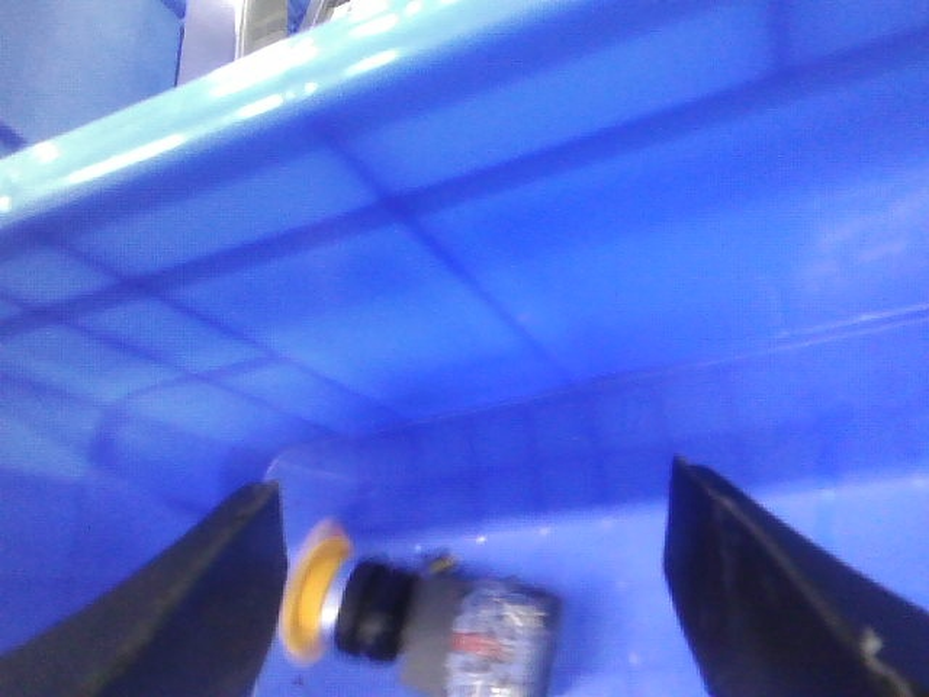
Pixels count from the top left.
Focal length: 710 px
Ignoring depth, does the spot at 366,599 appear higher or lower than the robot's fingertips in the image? In the image, the spot at 366,599 appears lower than the robot's fingertips.
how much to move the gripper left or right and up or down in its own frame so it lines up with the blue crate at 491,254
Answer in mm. Move the gripper 4 mm to the right and 30 mm up.
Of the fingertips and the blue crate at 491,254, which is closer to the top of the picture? The blue crate at 491,254 is closer to the top edge than the fingertips.
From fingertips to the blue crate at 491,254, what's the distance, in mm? Around 69 mm, I'd say.
